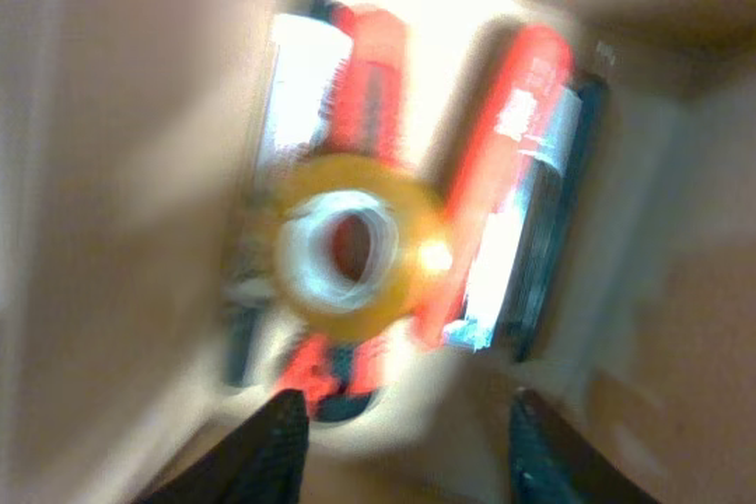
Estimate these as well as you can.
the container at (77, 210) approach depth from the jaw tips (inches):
4
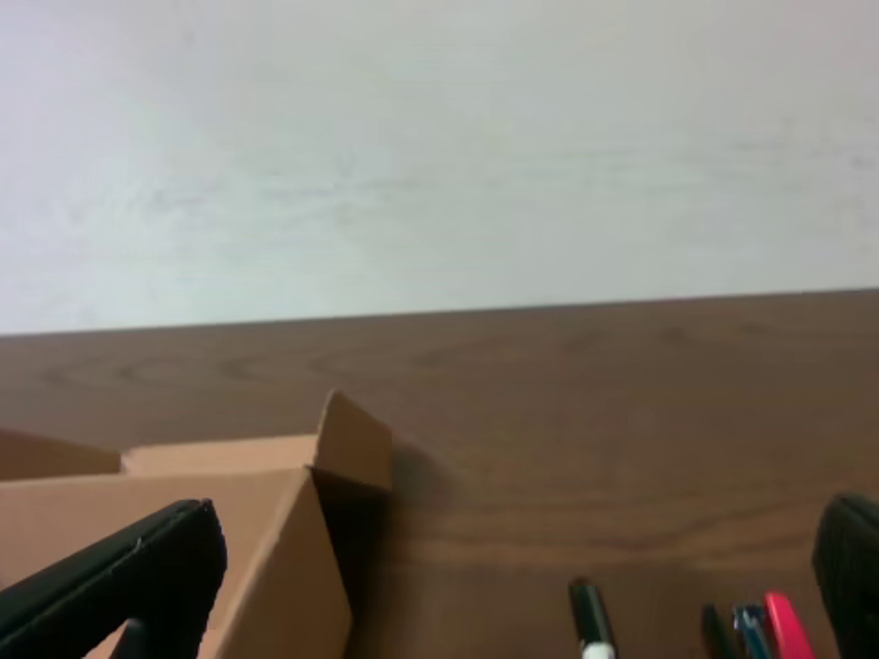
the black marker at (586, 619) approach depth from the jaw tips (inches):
5
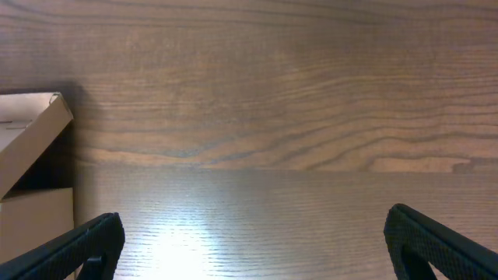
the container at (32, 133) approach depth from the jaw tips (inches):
7
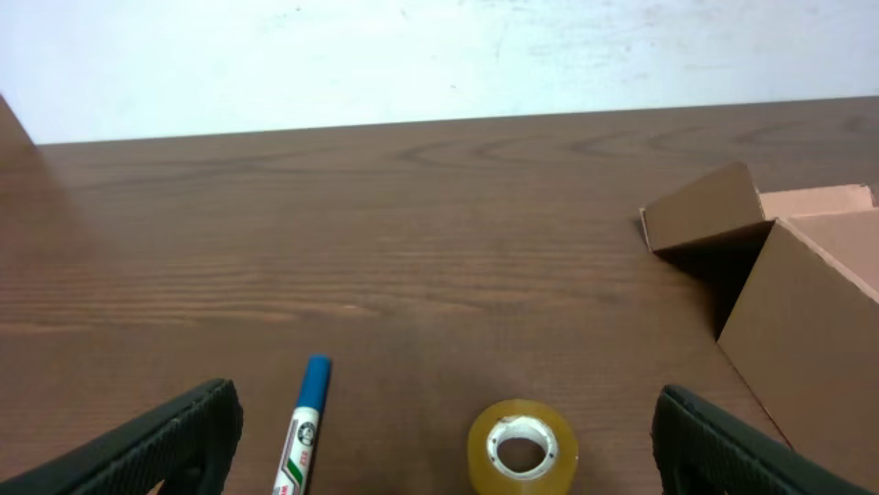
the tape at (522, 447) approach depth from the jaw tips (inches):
4
